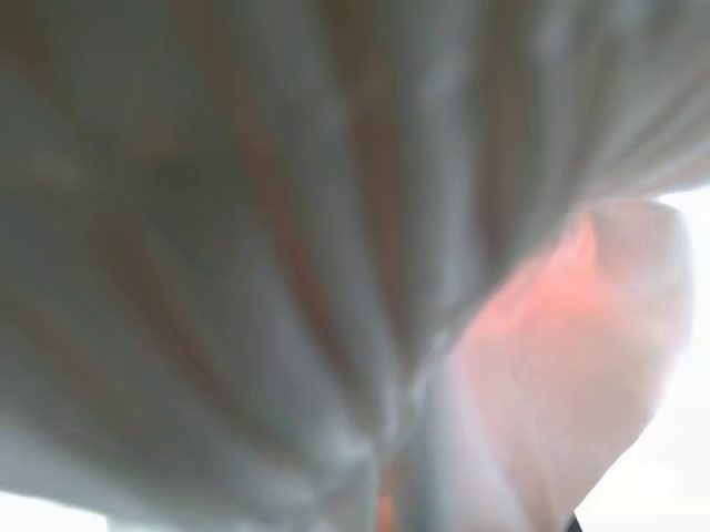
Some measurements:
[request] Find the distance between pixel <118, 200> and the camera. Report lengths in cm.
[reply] 7.0 cm.
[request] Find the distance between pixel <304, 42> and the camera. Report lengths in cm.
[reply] 12.3 cm.
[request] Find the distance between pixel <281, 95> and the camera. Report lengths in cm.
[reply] 12.3 cm.
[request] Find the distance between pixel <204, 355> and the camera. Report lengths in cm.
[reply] 7.5 cm.
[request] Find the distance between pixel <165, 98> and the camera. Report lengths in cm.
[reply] 7.9 cm.
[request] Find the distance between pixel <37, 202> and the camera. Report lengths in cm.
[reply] 9.0 cm.
